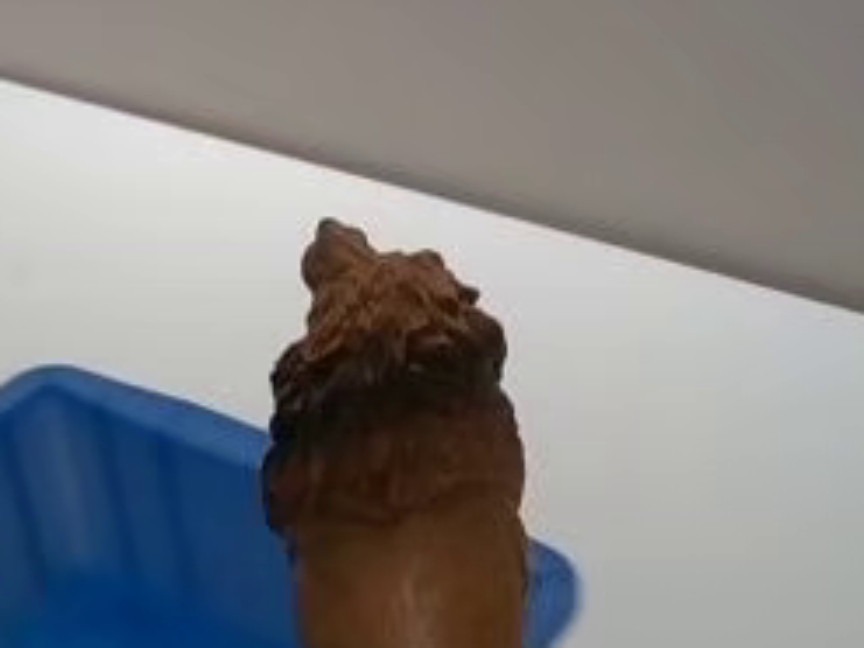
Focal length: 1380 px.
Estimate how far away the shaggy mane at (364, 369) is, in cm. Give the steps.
True size ≈ 2.9 cm
Endpoints: (275, 380), (504, 352)
Size in pixels = √((504 - 275)² + (380 - 352)²) = 231 px
Distance = focal length × true size / size in pixels = 1380 × 2.9 / 231 = 17.3 cm
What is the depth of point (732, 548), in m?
0.434
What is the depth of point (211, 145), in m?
0.657
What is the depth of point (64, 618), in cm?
41.1
